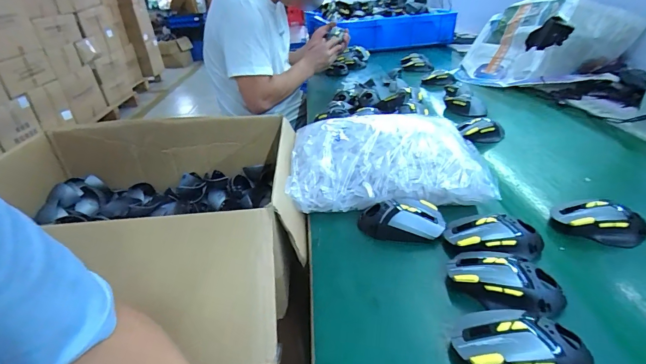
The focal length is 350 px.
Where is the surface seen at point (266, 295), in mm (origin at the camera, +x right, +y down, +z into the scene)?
(-66, 133, 413)

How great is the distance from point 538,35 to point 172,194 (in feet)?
3.728

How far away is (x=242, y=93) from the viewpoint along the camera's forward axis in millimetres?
1118

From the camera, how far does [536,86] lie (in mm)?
1014

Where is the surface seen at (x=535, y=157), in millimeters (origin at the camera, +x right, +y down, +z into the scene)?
(458, -53, 754)

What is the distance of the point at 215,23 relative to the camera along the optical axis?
109.6 centimetres

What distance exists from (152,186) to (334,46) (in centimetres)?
79.9

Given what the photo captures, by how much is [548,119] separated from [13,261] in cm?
101.7

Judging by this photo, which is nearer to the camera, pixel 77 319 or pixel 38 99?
pixel 77 319

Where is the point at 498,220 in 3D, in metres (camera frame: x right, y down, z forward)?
(0.225, 0.049, 0.450)

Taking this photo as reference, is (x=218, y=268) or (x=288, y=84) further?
(x=288, y=84)

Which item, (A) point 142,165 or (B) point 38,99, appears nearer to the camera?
(A) point 142,165

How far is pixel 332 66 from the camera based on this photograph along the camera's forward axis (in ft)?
4.310

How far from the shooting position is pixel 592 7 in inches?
40.78

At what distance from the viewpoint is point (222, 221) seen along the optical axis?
0.429m

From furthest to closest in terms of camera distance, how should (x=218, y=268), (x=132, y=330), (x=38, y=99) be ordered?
(x=38, y=99) > (x=218, y=268) > (x=132, y=330)

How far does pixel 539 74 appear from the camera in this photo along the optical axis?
1.036 m

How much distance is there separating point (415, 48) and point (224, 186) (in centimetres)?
126.1

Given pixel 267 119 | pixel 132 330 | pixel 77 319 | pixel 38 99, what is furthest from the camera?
pixel 38 99

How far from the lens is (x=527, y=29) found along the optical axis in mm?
1081

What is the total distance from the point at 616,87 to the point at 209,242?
3.475 ft

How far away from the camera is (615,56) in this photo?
3.376 feet

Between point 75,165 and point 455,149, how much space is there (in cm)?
77.1
